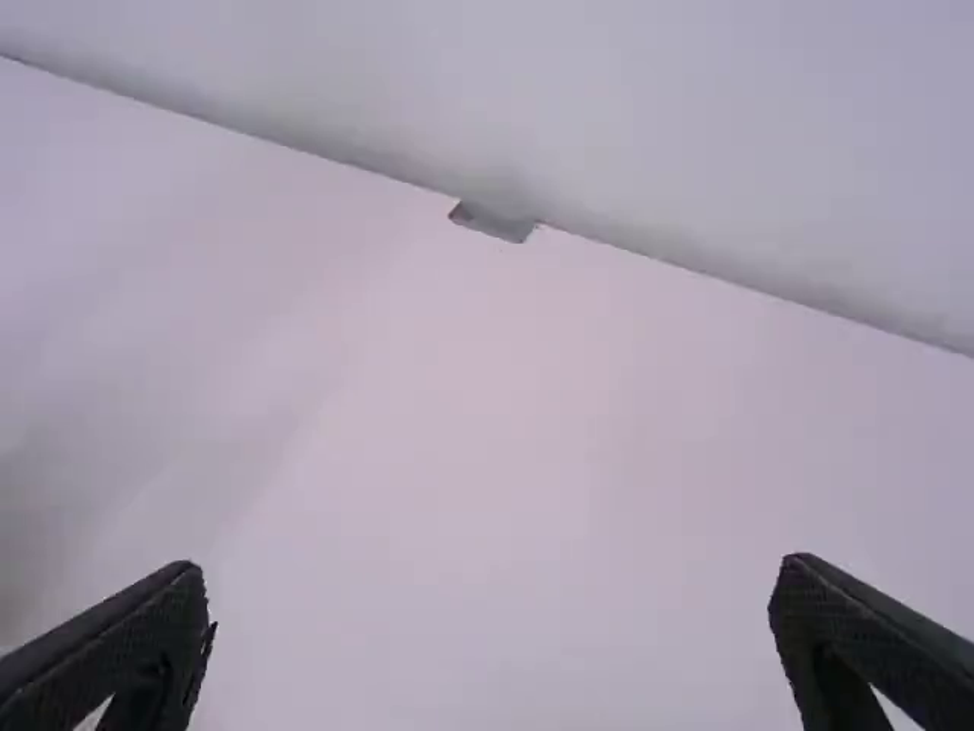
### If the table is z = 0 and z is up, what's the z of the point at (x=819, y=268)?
1.7cm.

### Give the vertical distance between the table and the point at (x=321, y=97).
4.0cm.

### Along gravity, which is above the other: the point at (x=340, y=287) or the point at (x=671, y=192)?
The point at (x=671, y=192).

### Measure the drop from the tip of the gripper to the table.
19.0cm.

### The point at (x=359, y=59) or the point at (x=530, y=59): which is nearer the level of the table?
The point at (x=359, y=59).

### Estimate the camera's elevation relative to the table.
28.5cm.

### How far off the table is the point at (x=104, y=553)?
0.0cm.

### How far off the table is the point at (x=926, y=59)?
15.9cm.

